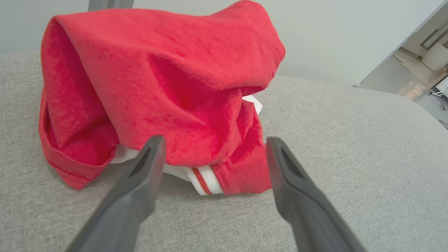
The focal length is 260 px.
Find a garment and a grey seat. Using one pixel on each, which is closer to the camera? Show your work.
Garment: pixel (151, 72), depth ≈ 12.6 cm
Grey seat: pixel (443, 230), depth ≈ 29.9 cm
Depths: 12.6 < 29.9
Answer: garment
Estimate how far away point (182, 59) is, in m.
0.13
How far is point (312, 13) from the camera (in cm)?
66.1
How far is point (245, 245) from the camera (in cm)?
18.0
